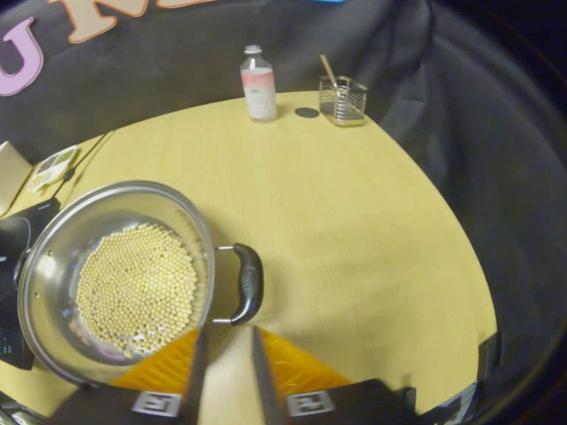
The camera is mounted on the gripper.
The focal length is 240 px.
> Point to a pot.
(119, 280)
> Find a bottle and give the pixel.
(258, 83)
